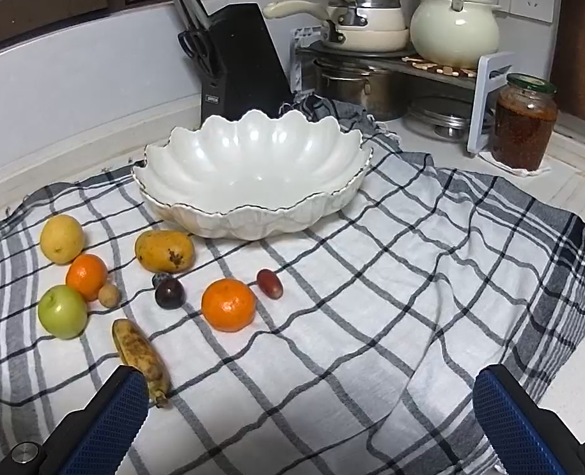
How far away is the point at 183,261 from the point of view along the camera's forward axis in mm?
376

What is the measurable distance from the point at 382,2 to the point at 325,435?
0.693m

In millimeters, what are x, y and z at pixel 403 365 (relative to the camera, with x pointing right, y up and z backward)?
(86, -100, -287)

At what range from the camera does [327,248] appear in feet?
1.358

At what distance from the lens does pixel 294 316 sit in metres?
0.337

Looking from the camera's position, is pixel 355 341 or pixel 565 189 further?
pixel 565 189

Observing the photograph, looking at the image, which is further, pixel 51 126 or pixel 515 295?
pixel 51 126

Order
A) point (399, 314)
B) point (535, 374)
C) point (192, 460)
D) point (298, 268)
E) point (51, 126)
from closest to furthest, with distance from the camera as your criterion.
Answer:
1. point (192, 460)
2. point (535, 374)
3. point (399, 314)
4. point (298, 268)
5. point (51, 126)

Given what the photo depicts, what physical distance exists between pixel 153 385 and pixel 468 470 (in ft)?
0.770

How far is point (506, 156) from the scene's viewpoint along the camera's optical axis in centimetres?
55.8

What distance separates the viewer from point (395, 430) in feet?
0.820

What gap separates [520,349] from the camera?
284 mm

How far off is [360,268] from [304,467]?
0.207 metres

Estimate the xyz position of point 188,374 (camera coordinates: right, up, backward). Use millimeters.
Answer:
(-83, -108, -291)

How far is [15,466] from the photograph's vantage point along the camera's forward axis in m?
0.055

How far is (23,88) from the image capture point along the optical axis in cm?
50.2

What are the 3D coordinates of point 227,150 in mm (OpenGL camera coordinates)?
(-96, 128, -565)

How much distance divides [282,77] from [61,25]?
41.9cm

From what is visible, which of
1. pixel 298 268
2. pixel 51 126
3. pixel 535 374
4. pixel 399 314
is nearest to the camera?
pixel 535 374

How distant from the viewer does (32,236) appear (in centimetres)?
46.6

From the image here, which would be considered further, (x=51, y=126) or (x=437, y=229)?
(x=51, y=126)

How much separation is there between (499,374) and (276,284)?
27.3cm

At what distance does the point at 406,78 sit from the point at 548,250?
1.487 ft
